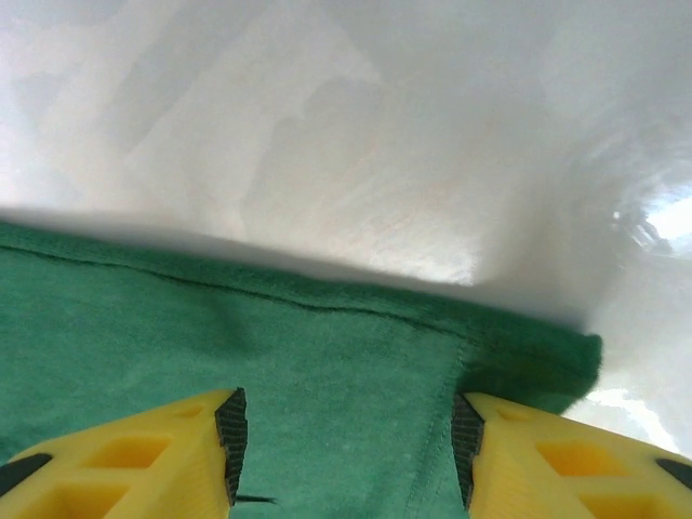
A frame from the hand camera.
Q1. distance from camera to pixel (458, 152)?
1) 4.1 cm
2) 6.9 cm
3) 11.6 cm
A1. 2

Q2. At what distance from the camera does pixel (669, 242) appear?
1) 7.2 cm
2) 0.9 cm
3) 1.7 cm
4) 3.5 cm
A2. 1

Q3. which of pixel (391, 473) and pixel (430, 315) does the camera see from farther away
1) pixel (391, 473)
2) pixel (430, 315)
A3. 1

Q4. How far is pixel (212, 20) from me, looking through this camera?
1) 3.0 cm
2) 6.5 cm
A4. 2

Q5. Could you estimate how far pixel (120, 92) is from the camera?
1) 7.4 cm
2) 1.7 cm
3) 3.6 cm
A5. 1

Q6. Checking: how far is pixel (134, 161) from my camera right now?
1) 8.1 cm
2) 1.8 cm
3) 3.8 cm
4) 17.3 cm
A6. 1

